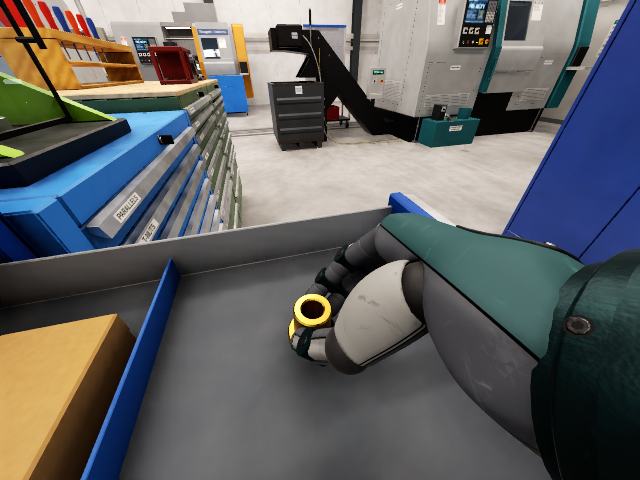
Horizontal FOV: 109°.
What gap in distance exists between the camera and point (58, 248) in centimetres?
26.0

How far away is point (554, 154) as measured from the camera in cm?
152.5

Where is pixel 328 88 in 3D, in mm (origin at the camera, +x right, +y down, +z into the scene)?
(155, -2768, 4217)

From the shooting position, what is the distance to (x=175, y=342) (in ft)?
0.65

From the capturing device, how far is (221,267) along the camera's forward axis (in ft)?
0.89

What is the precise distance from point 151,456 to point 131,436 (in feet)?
0.07

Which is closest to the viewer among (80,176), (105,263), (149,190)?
(105,263)

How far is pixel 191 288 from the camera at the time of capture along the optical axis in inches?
9.80

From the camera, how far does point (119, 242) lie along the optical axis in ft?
1.19

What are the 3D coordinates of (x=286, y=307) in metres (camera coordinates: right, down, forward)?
(-0.033, 0.066, 0.227)

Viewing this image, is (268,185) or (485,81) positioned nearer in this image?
(268,185)

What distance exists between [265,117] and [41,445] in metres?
8.42

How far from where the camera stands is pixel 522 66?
13.588 feet

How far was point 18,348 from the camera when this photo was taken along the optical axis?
15.5cm

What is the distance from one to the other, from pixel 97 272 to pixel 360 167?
3.50 m

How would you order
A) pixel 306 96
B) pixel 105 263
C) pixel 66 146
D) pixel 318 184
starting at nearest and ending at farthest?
pixel 105 263
pixel 66 146
pixel 318 184
pixel 306 96

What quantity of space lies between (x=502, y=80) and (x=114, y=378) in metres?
6.17

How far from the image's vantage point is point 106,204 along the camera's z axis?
0.35 m

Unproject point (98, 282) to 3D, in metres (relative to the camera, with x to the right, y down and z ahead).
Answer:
(-0.233, 0.045, 0.243)

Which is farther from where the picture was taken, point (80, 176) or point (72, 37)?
point (72, 37)

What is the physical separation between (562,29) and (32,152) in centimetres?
716.2

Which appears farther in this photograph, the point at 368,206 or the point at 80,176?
the point at 368,206

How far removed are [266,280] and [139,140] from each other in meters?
0.46
